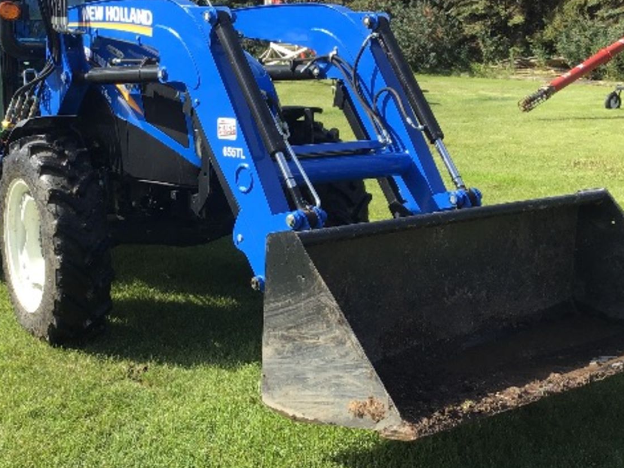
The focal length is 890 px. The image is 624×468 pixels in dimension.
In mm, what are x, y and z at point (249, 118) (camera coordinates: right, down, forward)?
(-267, -492, 3749)

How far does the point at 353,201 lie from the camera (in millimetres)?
4943

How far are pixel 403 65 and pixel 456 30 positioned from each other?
29710 millimetres

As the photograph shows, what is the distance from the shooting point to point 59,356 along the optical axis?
419 centimetres

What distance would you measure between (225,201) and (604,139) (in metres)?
9.14

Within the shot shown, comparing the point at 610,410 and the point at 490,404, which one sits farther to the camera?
the point at 610,410

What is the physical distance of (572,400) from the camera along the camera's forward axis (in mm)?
3941

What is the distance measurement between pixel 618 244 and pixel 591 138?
9.07 metres

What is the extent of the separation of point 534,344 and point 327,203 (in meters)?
1.47

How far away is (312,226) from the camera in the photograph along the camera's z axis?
11.7 ft

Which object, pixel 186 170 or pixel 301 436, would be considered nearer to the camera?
pixel 301 436

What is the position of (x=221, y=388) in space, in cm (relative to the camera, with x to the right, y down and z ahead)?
(-40, 67, 391)

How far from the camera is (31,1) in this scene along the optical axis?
5.04m

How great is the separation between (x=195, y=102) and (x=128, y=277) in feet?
6.53

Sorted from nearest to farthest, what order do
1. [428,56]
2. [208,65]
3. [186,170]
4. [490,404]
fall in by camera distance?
[490,404]
[208,65]
[186,170]
[428,56]

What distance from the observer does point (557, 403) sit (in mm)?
3904

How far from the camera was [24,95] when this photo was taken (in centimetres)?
490

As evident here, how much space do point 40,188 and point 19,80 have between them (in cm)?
129

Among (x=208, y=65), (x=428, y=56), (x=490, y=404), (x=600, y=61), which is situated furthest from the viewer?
(x=428, y=56)

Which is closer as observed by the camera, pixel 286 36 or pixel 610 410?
pixel 610 410

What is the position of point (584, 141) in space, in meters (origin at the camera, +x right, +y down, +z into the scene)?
(3.70, -1.28, 12.45)

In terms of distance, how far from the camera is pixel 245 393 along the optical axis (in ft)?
12.7

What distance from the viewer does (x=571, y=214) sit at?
4.23 metres
